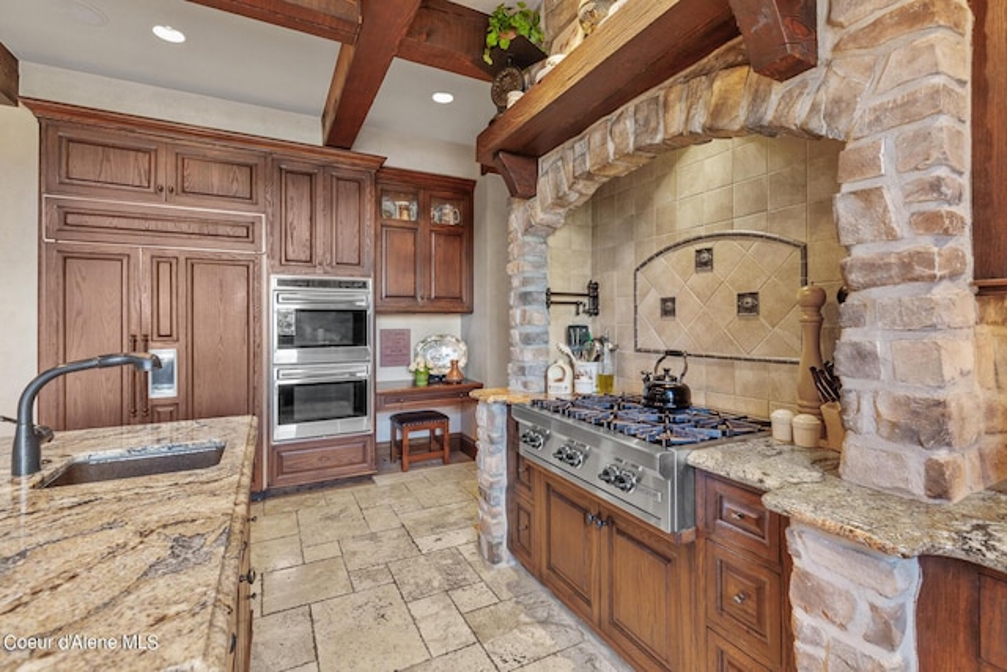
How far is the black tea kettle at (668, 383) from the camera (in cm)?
210.0
